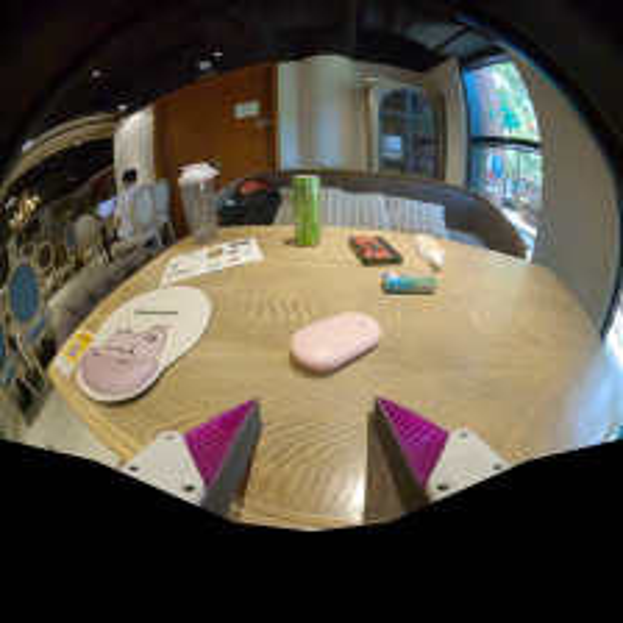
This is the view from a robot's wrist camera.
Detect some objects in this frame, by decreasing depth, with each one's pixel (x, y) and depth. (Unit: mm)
1. blue upholstered chair: [159, 190]; 2442 mm
2. blue upholstered chair: [143, 204]; 2039 mm
3. black backpack: [257, 201]; 1349 mm
4. striped cushion: [343, 209]; 1192 mm
5. striped cushion: [410, 215]; 1145 mm
6. white paper sheet: [240, 251]; 508 mm
7. white plastic object: [196, 184]; 482 mm
8. white plastic object: [429, 246]; 464 mm
9. green can: [307, 207]; 459 mm
10. blue green battery: [393, 282]; 347 mm
11. cartoon mouse pad: [154, 329]; 295 mm
12. pink computer mouse: [337, 340]; 249 mm
13. white plastic object: [165, 463]; 72 mm
14. white plastic object: [465, 460]; 69 mm

